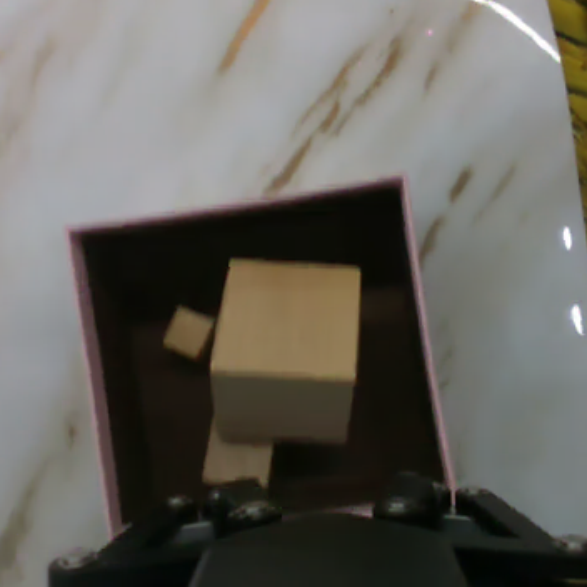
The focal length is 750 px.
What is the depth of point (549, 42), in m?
0.39
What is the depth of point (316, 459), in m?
0.38
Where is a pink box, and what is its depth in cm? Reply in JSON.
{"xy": [422, 346], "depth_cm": 33.5}
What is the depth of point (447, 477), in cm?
32.5
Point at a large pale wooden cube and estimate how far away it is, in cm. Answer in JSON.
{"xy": [285, 349], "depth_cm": 31.0}
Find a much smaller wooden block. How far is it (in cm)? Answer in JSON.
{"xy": [189, 331], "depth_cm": 36.3}
